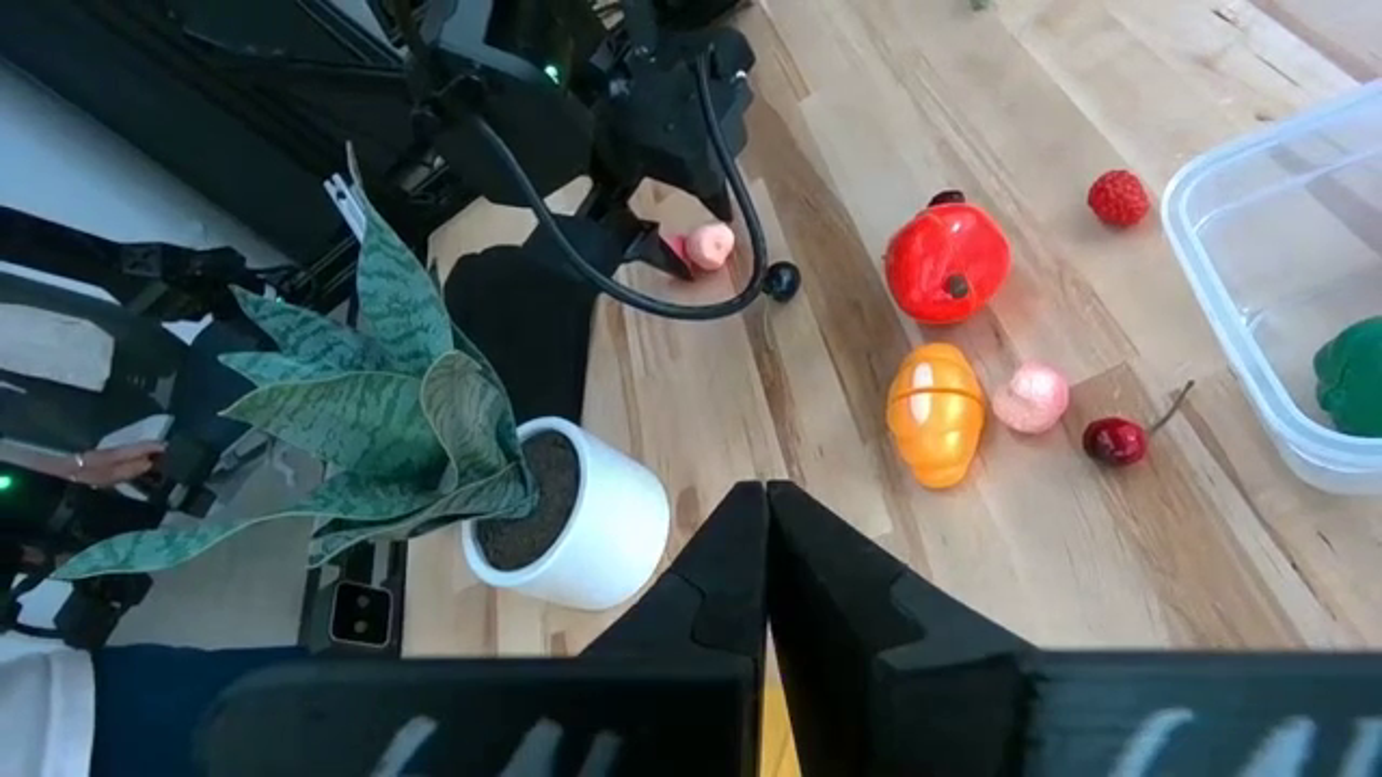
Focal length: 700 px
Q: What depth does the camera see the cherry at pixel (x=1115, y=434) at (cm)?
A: 28.9
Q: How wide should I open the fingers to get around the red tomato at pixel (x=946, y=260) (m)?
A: 0.059
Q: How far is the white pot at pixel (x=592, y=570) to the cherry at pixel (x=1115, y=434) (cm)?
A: 25.9
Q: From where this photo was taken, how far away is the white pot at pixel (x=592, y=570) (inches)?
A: 14.8
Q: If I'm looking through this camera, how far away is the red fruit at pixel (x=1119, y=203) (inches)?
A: 13.2
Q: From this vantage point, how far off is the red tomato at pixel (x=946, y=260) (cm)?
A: 34.0
